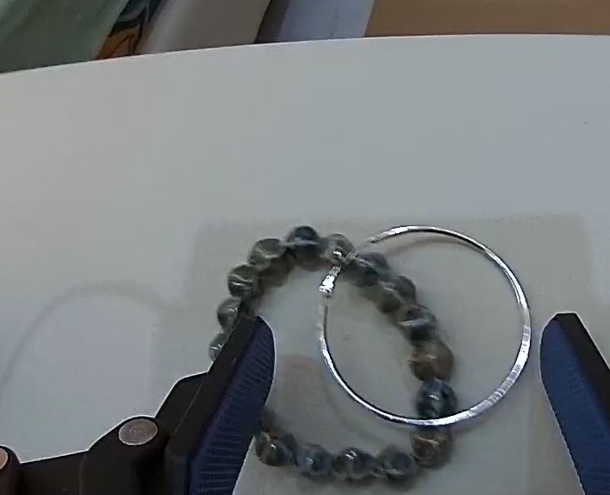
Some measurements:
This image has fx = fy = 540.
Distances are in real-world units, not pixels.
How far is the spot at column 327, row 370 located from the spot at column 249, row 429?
About 31 millimetres.

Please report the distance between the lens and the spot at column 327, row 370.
About 131 millimetres.

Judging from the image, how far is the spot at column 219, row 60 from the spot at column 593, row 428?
About 163 millimetres.

